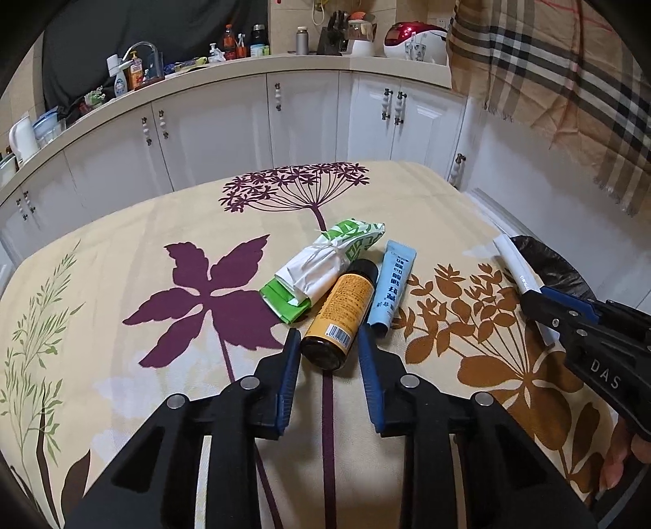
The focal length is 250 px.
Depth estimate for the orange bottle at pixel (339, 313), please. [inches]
Around 4.8 in
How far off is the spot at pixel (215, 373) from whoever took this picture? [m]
Around 0.119 m
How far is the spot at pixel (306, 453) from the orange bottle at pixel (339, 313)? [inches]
Around 2.8 in
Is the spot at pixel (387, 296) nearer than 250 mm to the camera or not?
Yes
